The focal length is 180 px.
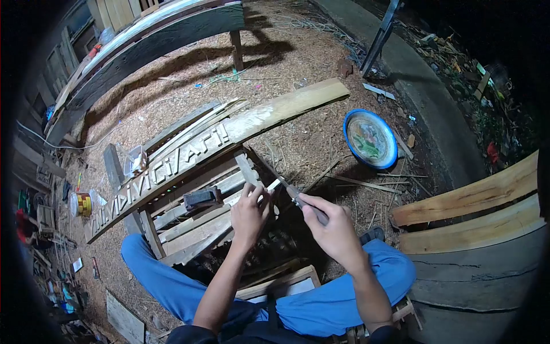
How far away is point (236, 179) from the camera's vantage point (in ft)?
1.541

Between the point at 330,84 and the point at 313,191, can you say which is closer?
the point at 330,84

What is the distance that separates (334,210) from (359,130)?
85.6cm

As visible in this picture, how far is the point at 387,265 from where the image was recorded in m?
0.340

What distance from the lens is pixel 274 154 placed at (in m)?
0.887

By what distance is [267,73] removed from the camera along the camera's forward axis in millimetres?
1072

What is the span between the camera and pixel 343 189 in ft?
2.843

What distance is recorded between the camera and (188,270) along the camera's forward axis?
0.638 meters

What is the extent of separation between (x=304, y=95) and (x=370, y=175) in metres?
0.640

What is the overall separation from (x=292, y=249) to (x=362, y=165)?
57.6cm

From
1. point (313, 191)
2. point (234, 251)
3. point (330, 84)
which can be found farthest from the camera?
point (313, 191)

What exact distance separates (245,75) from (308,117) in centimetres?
53.9

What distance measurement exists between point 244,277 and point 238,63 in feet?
4.057

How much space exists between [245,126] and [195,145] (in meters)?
0.145

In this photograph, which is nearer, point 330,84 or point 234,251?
point 234,251

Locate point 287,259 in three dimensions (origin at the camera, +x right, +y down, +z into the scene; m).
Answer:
(0.026, 0.390, 0.775)

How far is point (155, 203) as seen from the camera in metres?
0.442

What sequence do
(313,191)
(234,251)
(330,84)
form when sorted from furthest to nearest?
(313,191) > (330,84) > (234,251)

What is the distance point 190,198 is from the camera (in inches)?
16.19

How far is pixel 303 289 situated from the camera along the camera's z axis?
1.732 feet

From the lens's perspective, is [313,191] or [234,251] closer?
[234,251]

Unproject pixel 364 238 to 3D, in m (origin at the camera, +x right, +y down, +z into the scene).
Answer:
(0.373, 0.277, 0.696)

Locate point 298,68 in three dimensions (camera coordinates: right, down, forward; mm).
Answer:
(123, -788, 1103)
